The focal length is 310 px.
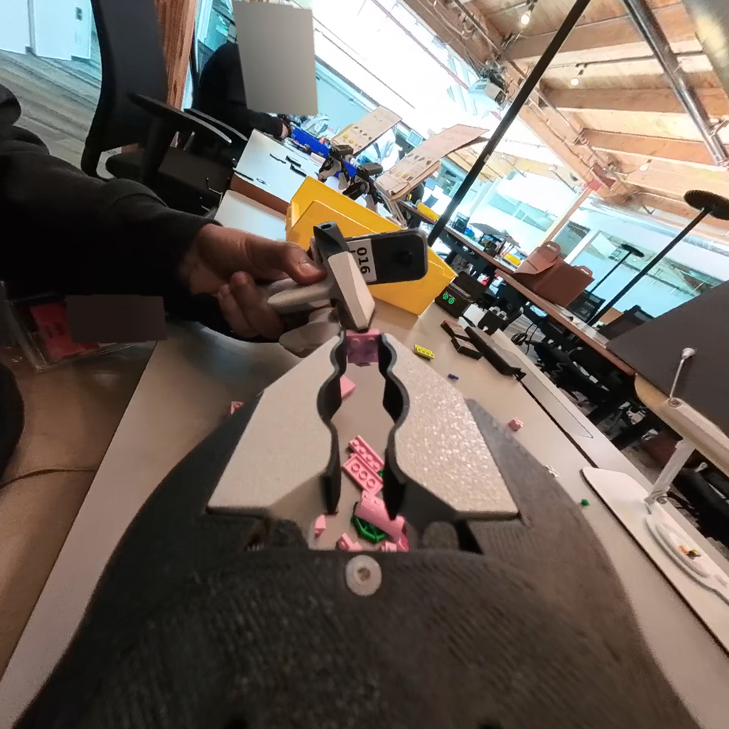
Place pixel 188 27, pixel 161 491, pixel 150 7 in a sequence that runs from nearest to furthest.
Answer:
pixel 161 491 < pixel 150 7 < pixel 188 27

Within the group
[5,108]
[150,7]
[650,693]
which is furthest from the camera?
[150,7]

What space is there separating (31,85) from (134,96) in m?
3.037

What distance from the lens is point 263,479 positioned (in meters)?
0.069

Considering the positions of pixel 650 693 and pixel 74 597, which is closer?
pixel 650 693

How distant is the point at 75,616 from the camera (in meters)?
0.116

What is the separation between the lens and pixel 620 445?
175.0 cm

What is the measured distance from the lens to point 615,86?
4371mm

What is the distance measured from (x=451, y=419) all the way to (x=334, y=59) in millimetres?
6941

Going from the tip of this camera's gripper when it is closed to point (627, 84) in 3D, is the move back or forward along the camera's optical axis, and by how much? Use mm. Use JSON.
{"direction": "forward", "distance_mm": 4039}

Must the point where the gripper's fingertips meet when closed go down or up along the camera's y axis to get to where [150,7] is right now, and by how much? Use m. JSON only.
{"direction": "up", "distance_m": 1.097}

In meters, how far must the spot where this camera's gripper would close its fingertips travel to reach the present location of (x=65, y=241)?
0.258

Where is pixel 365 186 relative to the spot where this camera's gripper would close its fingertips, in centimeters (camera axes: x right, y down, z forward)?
(0.3, -63.4, 96.0)

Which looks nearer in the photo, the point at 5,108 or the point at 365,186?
the point at 5,108

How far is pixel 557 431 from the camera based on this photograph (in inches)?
20.04

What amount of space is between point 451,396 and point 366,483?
15.5cm

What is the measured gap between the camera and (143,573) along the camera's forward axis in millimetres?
53

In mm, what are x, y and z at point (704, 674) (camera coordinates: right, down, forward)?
(284, 259, 256)

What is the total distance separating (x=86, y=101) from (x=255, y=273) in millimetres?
4264

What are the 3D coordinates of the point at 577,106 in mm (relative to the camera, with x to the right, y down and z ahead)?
(3381, -4105, 4859)

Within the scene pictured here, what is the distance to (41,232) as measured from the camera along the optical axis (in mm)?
232

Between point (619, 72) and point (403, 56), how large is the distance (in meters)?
3.120

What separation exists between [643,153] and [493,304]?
4.726 metres

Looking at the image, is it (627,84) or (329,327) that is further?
(627,84)

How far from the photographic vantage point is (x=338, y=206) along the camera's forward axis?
0.626 m

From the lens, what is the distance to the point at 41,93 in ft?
7.902

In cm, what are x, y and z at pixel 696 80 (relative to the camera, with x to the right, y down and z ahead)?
(365.4, -312.4, 336.2)
